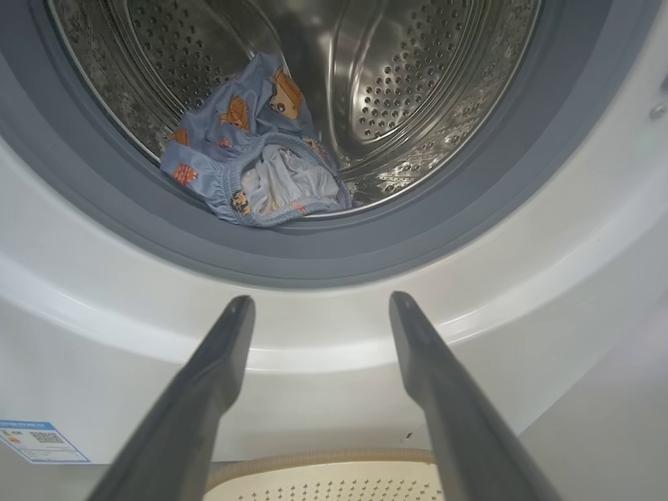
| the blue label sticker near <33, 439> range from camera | 0.31 metres |
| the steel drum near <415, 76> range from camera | 0.47 metres |
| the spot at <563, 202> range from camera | 0.21 metres |
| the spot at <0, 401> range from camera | 0.26 metres |
